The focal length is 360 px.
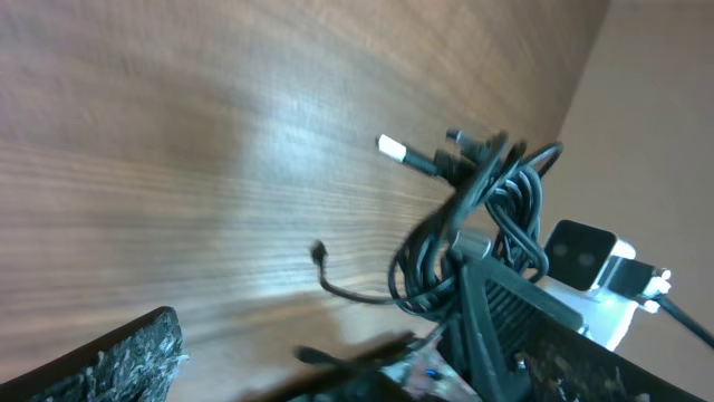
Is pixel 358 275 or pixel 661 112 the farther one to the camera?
pixel 661 112

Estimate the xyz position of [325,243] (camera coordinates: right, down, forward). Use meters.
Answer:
(-0.032, 0.041, 0.354)

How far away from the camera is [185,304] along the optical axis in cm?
26.4

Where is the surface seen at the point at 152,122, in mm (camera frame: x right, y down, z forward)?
(-118, -46, 207)

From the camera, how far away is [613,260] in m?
0.214

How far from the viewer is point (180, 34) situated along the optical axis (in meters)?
0.202

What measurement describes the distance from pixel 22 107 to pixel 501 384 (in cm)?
26.0

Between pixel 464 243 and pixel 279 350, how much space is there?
259mm

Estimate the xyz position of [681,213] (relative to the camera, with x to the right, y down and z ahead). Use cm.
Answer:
(61.2, 2.2, 67.6)

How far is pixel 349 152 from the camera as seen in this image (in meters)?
0.335

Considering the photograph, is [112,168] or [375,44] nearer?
[112,168]

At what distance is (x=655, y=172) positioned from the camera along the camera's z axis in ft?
2.305

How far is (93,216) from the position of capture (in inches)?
7.94

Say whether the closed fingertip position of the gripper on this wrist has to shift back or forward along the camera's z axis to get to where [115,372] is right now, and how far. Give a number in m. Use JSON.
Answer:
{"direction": "back", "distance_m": 0.024}

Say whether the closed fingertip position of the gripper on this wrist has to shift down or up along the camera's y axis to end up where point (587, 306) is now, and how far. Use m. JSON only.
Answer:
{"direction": "down", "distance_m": 0.029}

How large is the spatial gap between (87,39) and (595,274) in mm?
303

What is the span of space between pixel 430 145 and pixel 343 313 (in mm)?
221

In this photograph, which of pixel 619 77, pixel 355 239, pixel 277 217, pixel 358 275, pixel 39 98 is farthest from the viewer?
pixel 619 77

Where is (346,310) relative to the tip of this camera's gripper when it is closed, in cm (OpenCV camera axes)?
(-1.2, 9.4, 32.9)

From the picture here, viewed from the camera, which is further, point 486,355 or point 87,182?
point 87,182

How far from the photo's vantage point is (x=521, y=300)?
0.177 meters

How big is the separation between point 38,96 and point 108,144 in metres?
0.036

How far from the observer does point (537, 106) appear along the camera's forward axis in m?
0.644

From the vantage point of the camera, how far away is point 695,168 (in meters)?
0.667

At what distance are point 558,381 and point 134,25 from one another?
0.766 ft

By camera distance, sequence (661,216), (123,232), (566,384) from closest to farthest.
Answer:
(566,384)
(123,232)
(661,216)

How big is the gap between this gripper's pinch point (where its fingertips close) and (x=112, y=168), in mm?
180
